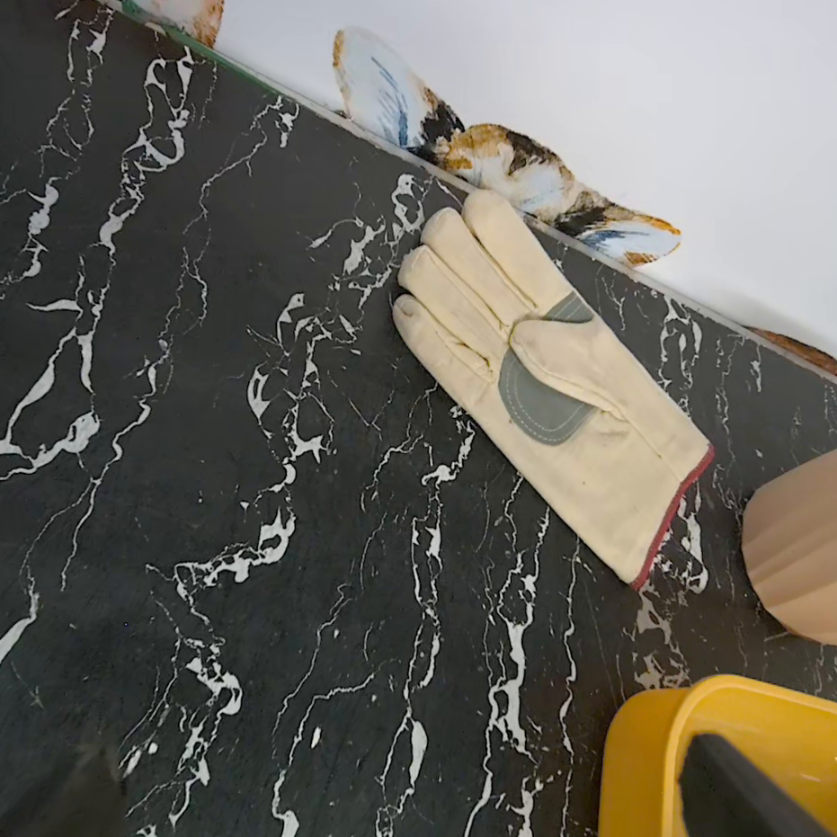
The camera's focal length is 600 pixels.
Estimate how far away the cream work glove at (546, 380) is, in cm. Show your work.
Physical span ≈ 24.2 cm
Endpoints: (423, 233), (667, 524)
Apparent span = √((667 - 423)² + (524 - 233)²) = 380 px
Depth = focal length · physical span / apparent span = 600 · 24.2 / 380 = 38.2 cm
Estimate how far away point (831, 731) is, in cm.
37.6
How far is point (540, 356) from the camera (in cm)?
39.0
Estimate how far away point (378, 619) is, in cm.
32.1
